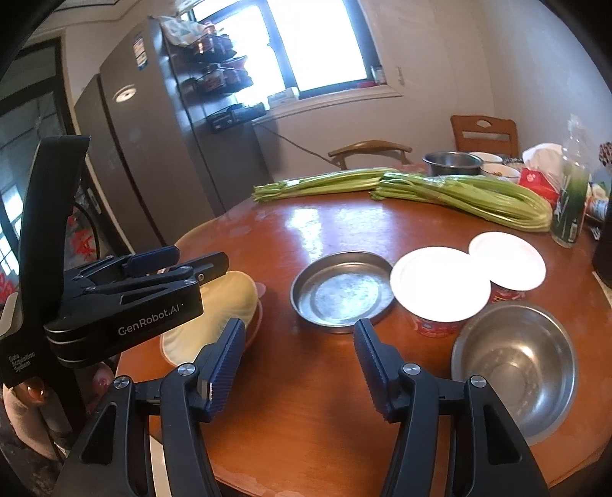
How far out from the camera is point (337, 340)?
0.250 m

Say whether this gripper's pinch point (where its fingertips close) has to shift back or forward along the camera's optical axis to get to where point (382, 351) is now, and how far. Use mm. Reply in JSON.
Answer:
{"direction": "back", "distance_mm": 42}

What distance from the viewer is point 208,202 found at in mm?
949

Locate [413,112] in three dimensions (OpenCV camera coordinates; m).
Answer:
(0.640, -0.851, 1.045)

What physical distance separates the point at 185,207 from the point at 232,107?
519mm

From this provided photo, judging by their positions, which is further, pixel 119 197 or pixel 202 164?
pixel 119 197

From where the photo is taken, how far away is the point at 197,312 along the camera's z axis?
0.111 meters

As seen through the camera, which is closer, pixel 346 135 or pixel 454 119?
pixel 454 119

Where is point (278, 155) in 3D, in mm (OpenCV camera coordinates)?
(-152, -684, 1412)

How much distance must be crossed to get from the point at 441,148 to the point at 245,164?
1.160m

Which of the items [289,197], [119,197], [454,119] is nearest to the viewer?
[289,197]

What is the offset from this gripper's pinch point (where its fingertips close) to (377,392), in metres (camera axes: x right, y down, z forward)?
(0.027, 0.012, -0.055)

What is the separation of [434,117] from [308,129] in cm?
77.2

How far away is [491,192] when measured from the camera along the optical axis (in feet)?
1.048

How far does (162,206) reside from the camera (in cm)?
102.6

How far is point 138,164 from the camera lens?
0.902m

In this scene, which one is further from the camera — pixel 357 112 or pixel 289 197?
pixel 357 112

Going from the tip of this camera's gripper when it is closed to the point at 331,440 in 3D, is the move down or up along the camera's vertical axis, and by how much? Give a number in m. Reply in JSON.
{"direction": "down", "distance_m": 0.121}

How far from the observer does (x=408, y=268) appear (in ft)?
0.770

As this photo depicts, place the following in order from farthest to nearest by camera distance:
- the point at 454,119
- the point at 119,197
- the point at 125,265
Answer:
the point at 119,197
the point at 454,119
the point at 125,265

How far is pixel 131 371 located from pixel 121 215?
136.7cm

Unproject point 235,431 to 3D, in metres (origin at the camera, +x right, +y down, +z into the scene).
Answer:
(-0.067, 0.171, 0.184)

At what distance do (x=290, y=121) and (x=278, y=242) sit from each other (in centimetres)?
113.9

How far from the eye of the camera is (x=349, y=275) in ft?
1.076

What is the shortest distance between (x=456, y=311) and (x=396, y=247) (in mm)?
194

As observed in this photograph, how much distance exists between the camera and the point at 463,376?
0.463 ft

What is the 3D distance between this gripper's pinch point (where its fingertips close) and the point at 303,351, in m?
0.137
